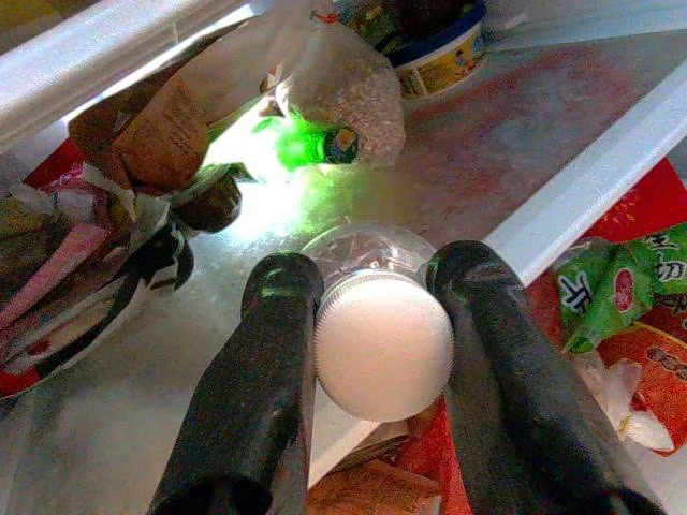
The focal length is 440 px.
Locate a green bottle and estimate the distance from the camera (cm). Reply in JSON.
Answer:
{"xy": [311, 144], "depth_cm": 32.8}

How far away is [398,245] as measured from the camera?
4.81 inches

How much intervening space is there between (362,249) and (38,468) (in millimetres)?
244

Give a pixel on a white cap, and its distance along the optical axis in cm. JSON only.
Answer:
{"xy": [382, 342], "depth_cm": 8.4}

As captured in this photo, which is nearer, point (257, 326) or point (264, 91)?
point (257, 326)

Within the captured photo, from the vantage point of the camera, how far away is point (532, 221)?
217 millimetres

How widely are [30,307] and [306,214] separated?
7.22 inches

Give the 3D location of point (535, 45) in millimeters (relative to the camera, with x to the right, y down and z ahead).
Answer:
(160, -183, 370)

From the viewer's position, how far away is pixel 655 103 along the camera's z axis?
0.242 meters

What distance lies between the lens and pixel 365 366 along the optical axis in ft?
0.277

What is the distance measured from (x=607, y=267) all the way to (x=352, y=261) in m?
0.242

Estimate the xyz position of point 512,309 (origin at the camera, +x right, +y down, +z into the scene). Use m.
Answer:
(0.028, 0.009, 0.074)

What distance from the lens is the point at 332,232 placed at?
0.431 feet

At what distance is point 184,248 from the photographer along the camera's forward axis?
293 mm

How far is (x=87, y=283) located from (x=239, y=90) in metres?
0.169

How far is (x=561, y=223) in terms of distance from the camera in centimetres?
20.9

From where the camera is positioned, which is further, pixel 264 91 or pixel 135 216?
pixel 264 91

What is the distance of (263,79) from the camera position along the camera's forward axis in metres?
0.328
